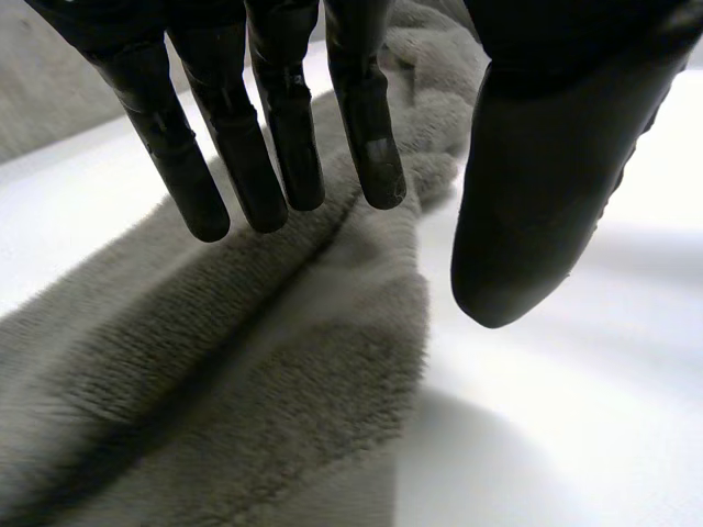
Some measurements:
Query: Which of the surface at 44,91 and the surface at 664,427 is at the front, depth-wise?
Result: the surface at 664,427
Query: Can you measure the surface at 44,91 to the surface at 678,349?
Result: about 32 in
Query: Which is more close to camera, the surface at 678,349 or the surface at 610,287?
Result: the surface at 678,349
